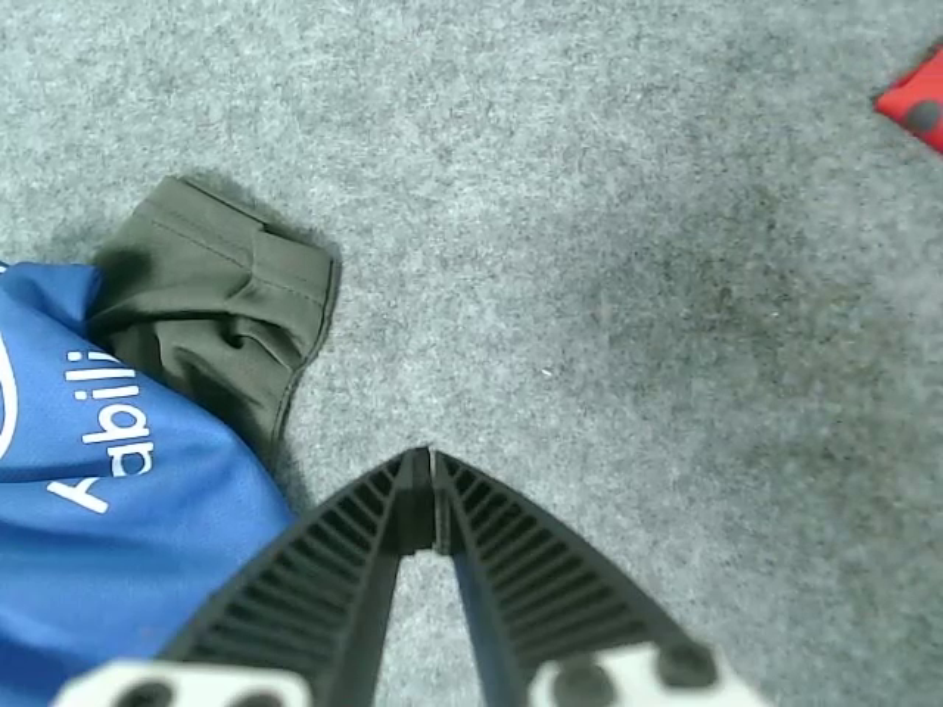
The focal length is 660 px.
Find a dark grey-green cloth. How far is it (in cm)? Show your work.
Location: (217, 305)
Edges: (100, 251), (306, 363)
Apparent size = sqrt((306 - 100)**2 + (363 - 251)**2) = 234 px
Actual size ~ 8.5 cm
Distance = focal length * actual size / apparent size = 660 * 8.5 / 234 = 24.0 cm
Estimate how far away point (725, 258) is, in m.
0.215
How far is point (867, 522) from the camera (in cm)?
20.4
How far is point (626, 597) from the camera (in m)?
0.083
